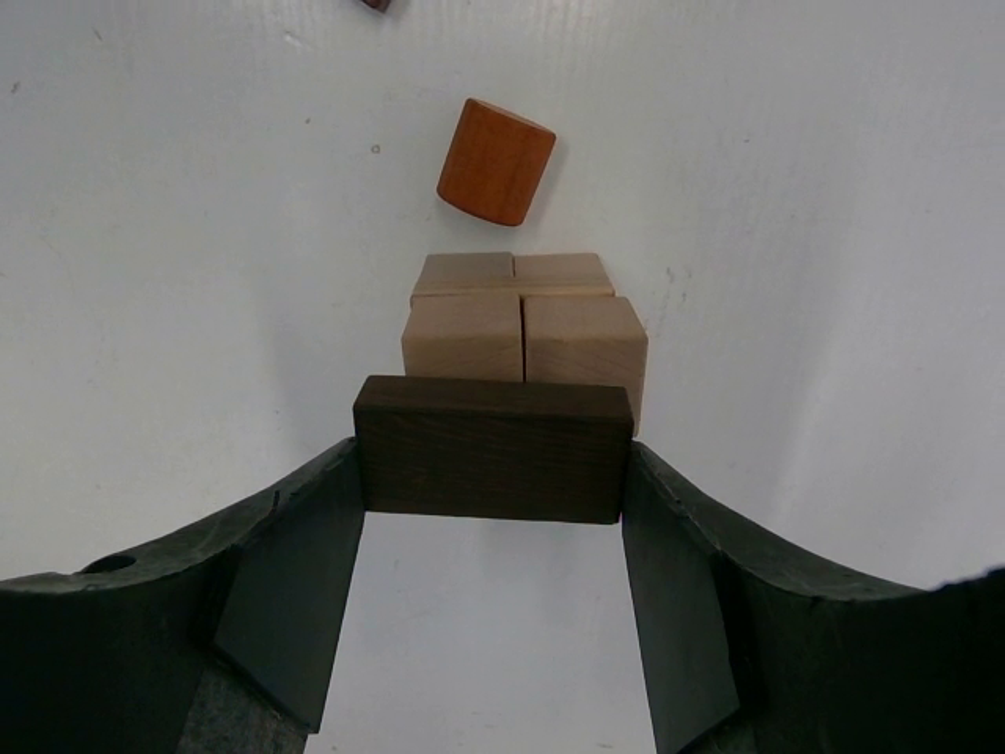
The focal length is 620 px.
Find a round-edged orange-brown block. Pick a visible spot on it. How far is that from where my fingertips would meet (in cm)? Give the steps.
Where the fingertips would meet: at (493, 450), depth ≈ 14.9 cm
Round-edged orange-brown block: at (497, 157), depth ≈ 17.7 cm
Forward = object depth - fingertip depth = 17.7 - 14.9 = 2.8 cm
Right of the fingertips ≈ 0.0 cm
Down from the fingertips ≈ -8.1 cm
Distance = √(forward² + right² + down²) = √(2.8² + 0.0² + (-8.1)²) = 8.6 cm
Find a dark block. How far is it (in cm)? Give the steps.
Position in the image: (476, 448)
Opposite edges: (360, 443), (626, 456)
Size in the image = √((626 - 360)² + (456 - 443)²) = 266 px
Actual size ≈ 5.9 cm
Distance from the camera = focal length · actual size / size in the image = 620 · 5.9 / 266 = 13.8 cm
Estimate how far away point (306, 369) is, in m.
0.236
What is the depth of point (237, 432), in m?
0.248
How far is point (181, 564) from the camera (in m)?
0.074
